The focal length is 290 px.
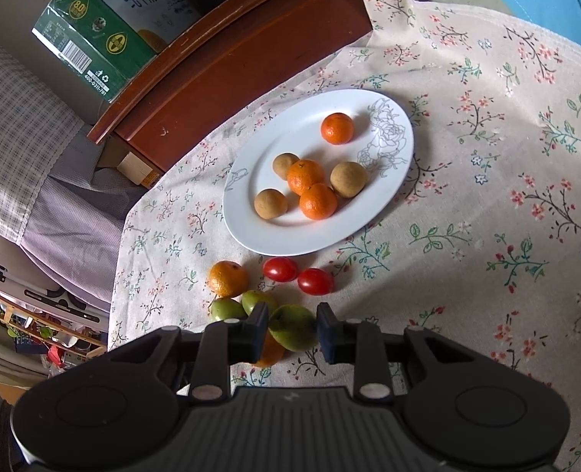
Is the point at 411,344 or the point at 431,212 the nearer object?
the point at 411,344

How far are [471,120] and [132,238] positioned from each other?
0.495 metres

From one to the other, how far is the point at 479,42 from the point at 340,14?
0.676 feet

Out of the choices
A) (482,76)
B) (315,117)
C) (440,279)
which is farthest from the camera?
(315,117)

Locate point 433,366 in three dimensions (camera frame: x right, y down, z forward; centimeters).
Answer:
(3.7, 3.4, 6.1)

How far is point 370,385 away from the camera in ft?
0.196

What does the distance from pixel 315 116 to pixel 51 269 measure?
2.444 ft

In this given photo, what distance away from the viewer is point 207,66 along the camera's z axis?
329 mm

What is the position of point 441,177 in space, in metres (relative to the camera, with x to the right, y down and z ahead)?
(0.114, -0.045, 0.191)

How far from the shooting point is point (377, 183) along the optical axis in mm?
211

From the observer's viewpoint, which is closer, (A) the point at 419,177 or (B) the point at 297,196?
(A) the point at 419,177

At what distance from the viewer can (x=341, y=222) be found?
0.213 metres

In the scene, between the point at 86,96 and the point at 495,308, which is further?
the point at 86,96

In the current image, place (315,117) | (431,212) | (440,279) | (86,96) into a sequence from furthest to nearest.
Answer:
(86,96) > (315,117) > (431,212) > (440,279)

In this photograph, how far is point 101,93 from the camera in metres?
0.309

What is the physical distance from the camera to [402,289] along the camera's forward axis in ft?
0.566

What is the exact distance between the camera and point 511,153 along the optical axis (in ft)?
0.529

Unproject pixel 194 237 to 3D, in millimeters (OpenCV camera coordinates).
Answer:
(-115, 1, 328)

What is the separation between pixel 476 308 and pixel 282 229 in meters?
0.165

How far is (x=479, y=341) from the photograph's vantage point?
0.127 m

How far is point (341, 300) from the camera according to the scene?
0.193 m

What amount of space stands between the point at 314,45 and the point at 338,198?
0.851 feet

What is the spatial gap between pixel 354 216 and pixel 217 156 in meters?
0.257
